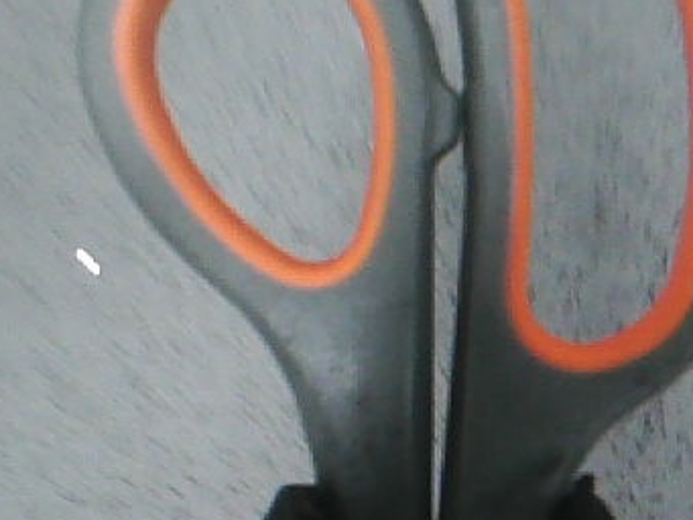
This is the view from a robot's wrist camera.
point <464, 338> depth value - 11.1 cm
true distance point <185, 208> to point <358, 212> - 21.2 cm
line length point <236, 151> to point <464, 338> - 24.7 cm
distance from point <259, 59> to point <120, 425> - 13.7 cm
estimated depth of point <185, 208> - 11.5 cm
